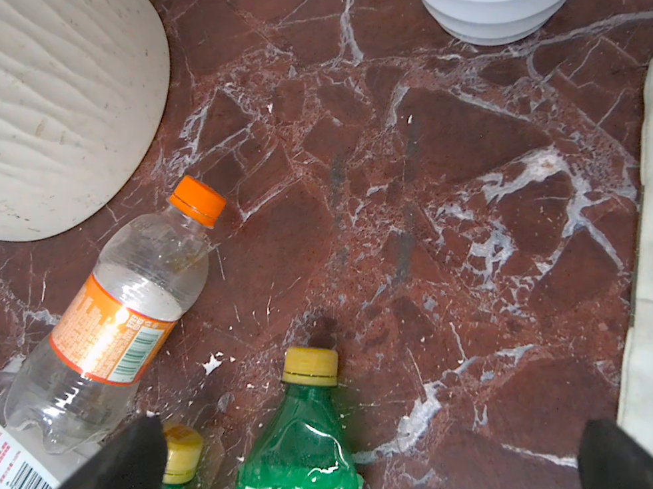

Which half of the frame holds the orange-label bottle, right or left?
left

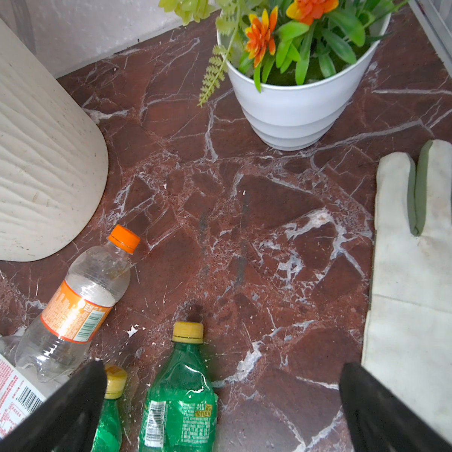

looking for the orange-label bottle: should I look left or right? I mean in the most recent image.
left

